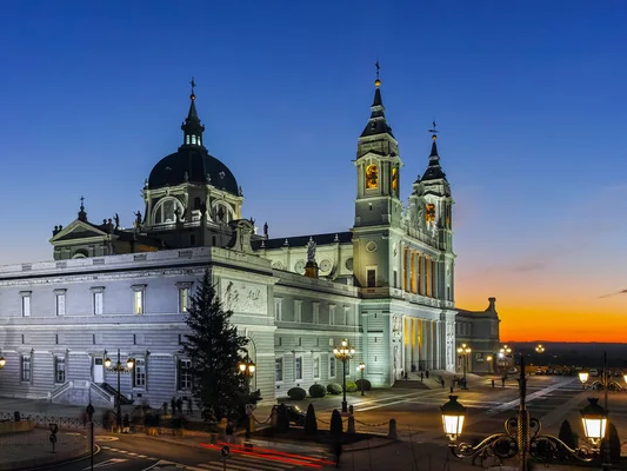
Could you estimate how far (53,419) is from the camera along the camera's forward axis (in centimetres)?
4456

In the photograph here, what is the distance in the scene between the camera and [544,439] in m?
13.8

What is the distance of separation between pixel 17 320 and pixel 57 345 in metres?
5.38

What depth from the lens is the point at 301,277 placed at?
68.1 meters

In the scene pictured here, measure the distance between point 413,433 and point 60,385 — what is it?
29935 mm

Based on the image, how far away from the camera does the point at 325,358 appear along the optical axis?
7264 centimetres

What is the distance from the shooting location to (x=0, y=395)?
6096 cm

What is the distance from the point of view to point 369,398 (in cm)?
6550

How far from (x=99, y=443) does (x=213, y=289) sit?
14.3m

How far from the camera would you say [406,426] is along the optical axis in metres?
43.4

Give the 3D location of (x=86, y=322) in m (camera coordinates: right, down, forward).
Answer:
(-17.62, 6.72, 56.16)

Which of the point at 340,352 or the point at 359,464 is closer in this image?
the point at 359,464

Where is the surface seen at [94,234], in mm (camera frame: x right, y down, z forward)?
(-21992, -53, 72737)

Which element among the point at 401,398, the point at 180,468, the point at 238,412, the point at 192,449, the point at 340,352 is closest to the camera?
the point at 180,468

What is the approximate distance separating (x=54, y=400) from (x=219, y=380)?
777 inches

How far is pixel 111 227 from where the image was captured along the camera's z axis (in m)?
72.7

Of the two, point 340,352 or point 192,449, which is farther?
point 340,352

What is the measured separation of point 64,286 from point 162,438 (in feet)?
77.8

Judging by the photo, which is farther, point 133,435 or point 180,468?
point 133,435

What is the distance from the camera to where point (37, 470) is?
95.0ft

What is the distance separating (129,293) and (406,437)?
2519cm

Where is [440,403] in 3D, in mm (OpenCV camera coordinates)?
(10513, 13881, 60256)

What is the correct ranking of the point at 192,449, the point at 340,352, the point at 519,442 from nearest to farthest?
the point at 519,442 < the point at 192,449 < the point at 340,352
